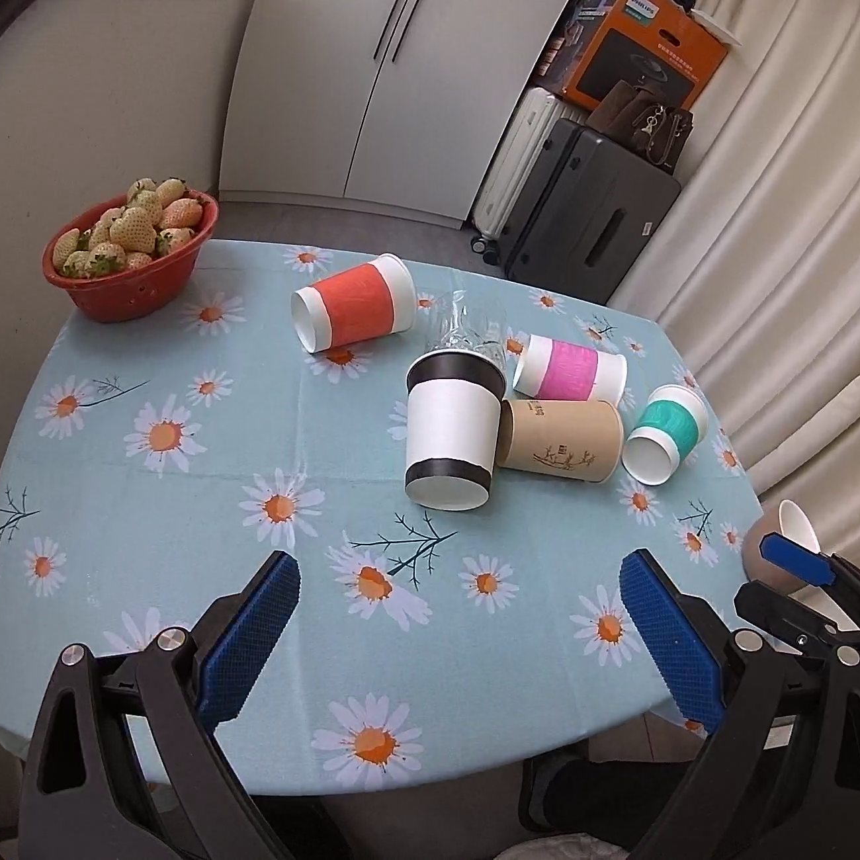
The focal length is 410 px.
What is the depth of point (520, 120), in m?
1.131
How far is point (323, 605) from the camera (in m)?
0.217
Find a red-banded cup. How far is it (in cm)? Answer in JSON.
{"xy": [354, 304], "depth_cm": 30.2}
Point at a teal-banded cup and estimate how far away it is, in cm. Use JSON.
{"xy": [665, 433], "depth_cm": 34.2}
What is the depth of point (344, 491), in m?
0.266
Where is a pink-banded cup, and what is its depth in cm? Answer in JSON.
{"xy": [569, 367], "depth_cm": 34.6}
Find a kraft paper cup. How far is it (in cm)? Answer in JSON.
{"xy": [559, 440], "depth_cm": 29.3}
